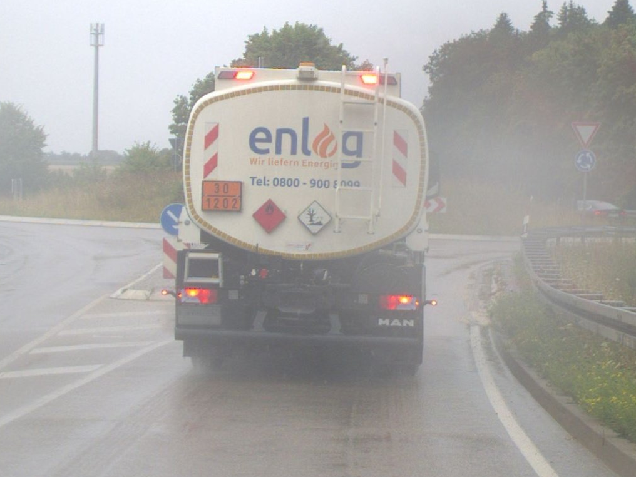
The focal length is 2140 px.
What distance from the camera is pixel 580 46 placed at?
2044 centimetres

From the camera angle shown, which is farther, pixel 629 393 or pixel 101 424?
pixel 101 424

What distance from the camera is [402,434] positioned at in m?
20.5

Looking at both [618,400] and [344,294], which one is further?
[344,294]

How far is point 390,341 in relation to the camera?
811 inches

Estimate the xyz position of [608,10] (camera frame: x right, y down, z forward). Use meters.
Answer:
(2.74, -2.14, 20.36)

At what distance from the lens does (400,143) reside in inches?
809

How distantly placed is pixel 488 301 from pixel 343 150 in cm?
198

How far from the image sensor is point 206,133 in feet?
67.6

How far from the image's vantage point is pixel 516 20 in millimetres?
20429

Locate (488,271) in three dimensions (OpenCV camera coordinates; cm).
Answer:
(163, 32, 2057)

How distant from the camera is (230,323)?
20.6 metres

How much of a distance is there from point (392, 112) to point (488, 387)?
109 inches

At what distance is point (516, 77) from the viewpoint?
2053 centimetres

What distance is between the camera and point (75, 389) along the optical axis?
20.4 meters

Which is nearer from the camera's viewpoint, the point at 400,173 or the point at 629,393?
the point at 629,393

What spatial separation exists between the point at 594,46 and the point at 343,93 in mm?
2417

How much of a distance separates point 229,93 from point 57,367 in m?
3.11

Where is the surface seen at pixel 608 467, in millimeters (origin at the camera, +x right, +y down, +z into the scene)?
(1890, 1483, 14012)

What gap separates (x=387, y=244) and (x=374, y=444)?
190 cm

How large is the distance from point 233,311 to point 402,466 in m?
2.17
